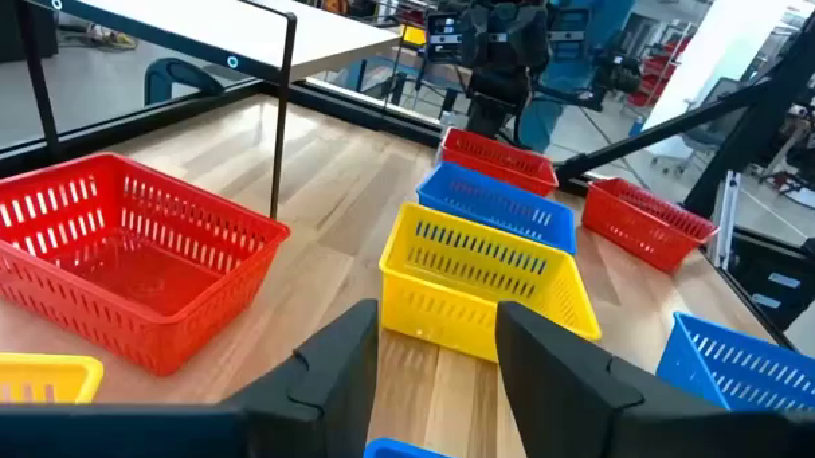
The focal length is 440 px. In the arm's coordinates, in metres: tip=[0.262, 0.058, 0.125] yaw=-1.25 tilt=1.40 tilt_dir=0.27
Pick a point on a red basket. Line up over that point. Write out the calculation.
Red basket: pixel (126, 254)
Spot straight below the gripper: below the image
Gap right in the image: about -0.178 m
Gap up in the image: about 0.177 m
Image right, in the arm's axes = (cos(yaw), sin(yaw)) = (cos(-1.25), sin(-1.25)) = (0.315, -0.949)
Image up, in the arm's axes = (-sin(yaw), cos(yaw)) = (0.949, 0.315)
Move = gap right * image right + gap up * image up = -0.178 * (0.315, -0.949) + 0.177 * (0.949, 0.315) = (0.112, 0.225) m
New position = tip + move = (0.262, 0.058) + (0.112, 0.225) = (0.374, 0.283) m
Length of the move = sqrt(0.112^2 + 0.225^2) = 0.251 m
Lined up before moving (within 0.02 m)? 0.251 >= 0.02, so no
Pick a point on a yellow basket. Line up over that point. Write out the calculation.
Yellow basket: pixel (458, 266)
Spot straight below the gripper: below the image
Gap right in the image: about 0.073 m
Gap up in the image: about 0.245 m
Image right, in the arm's axes = (cos(yaw), sin(yaw)) = (cos(-1.25), sin(-1.25)) = (0.315, -0.949)
Image up, in the arm's axes = (-sin(yaw), cos(yaw)) = (0.949, 0.315)
Move = gap right * image right + gap up * image up = 0.073 * (0.315, -0.949) + 0.245 * (0.949, 0.315) = (0.256, 0.008) m
New position = tip + move = (0.262, 0.058) + (0.256, 0.008) = (0.518, 0.066) m
Length of the move = sqrt(0.256^2 + 0.008^2) = 0.256 m
Lined up before moving (within 0.02 m)? 0.256 >= 0.02, so no
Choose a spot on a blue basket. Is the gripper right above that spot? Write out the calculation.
Blue basket: pixel (461, 192)
Spot straight below the gripper: below the image
Gap right in the image: about 0.083 m
Gap up in the image: about 0.375 m
Image right, in the arm's axes = (cos(yaw), sin(yaw)) = (cos(-1.25), sin(-1.25)) = (0.315, -0.949)
Image up, in the arm's axes = (-sin(yaw), cos(yaw)) = (0.949, 0.315)
Move = gap right * image right + gap up * image up = 0.083 * (0.315, -0.949) + 0.375 * (0.949, 0.315) = (0.382, 0.039) m
New position = tip + move = (0.262, 0.058) + (0.382, 0.039) = (0.644, 0.097) m
Length of the move = sqrt(0.382^2 + 0.039^2) = 0.384 m
Lined up (within 0.02 m)? 0.384 >= 0.02, so no
